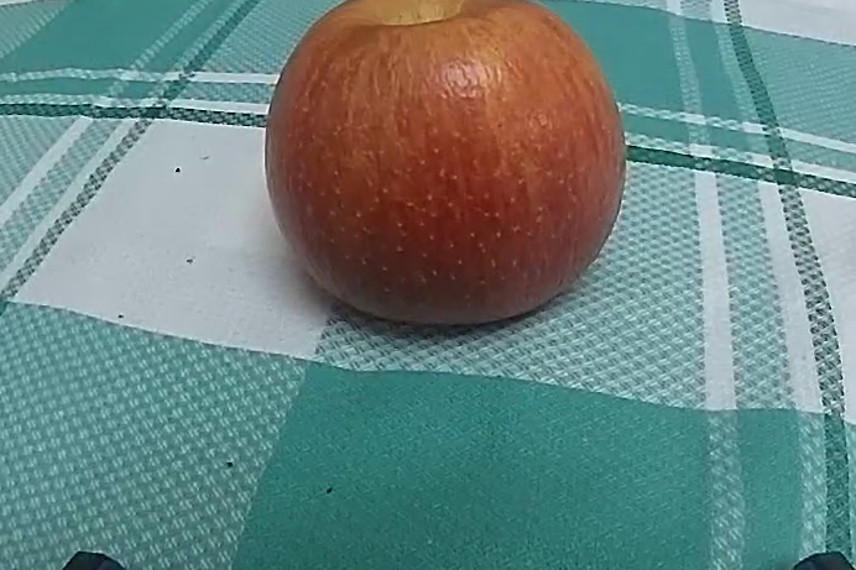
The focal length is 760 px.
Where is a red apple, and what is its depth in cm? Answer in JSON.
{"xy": [445, 163], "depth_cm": 11.6}
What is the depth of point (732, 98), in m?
0.209
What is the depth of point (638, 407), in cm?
13.5
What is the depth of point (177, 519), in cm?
11.9
